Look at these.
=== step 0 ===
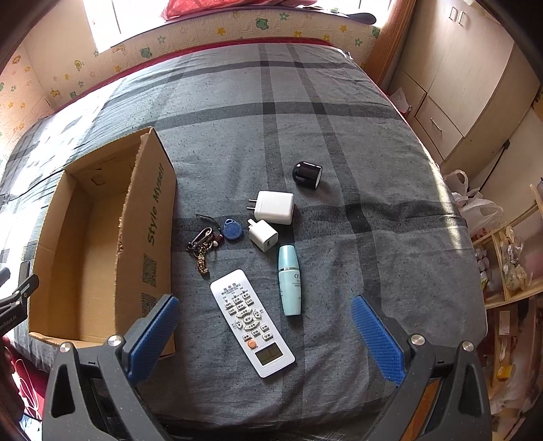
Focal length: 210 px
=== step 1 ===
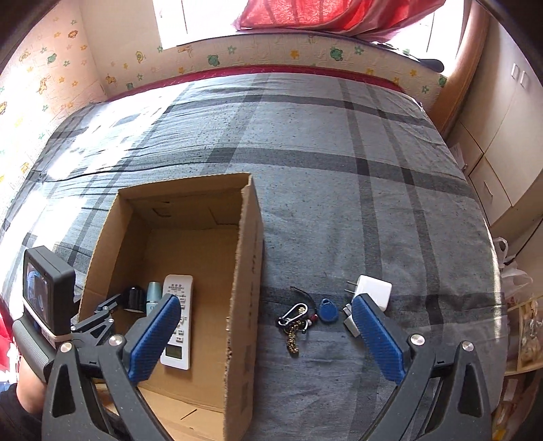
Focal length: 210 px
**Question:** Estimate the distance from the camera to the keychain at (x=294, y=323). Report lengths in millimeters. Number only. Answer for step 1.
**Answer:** 260

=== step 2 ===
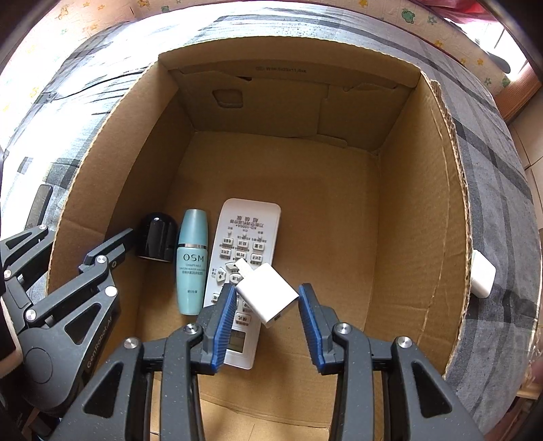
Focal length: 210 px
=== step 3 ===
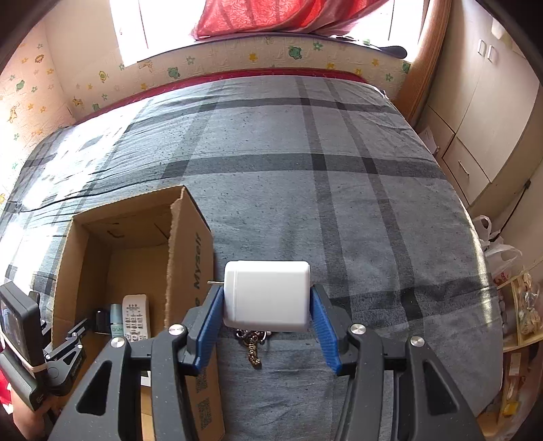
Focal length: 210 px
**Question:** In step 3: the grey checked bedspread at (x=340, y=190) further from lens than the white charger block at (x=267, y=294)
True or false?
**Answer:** true

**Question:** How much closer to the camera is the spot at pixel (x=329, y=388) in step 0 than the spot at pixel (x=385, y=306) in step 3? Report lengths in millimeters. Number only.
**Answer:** 48

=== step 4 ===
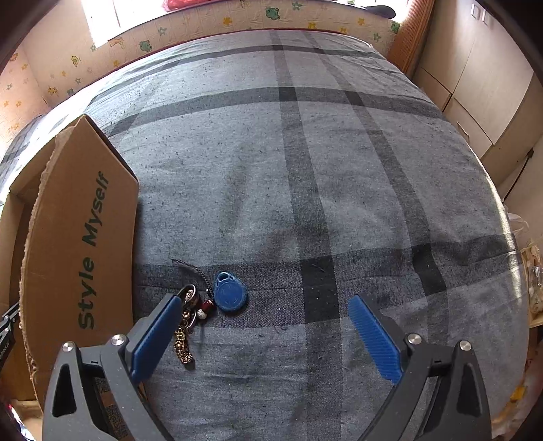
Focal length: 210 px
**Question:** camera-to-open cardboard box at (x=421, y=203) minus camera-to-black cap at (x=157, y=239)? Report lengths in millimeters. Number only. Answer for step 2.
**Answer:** -56

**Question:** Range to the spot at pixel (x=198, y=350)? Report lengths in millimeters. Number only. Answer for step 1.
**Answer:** 244

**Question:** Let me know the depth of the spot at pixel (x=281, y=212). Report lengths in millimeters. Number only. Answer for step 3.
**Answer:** 341

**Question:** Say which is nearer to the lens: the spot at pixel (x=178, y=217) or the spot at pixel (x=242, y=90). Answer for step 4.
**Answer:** spot at pixel (x=178, y=217)

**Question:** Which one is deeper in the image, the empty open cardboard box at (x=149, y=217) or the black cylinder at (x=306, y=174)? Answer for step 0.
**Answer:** black cylinder

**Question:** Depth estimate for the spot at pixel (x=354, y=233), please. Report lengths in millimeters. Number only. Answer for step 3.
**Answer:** 314

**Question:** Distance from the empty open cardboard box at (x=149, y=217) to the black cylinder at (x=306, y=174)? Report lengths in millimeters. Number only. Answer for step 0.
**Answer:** 226

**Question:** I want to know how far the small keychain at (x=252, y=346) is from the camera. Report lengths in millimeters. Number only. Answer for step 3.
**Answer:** 239

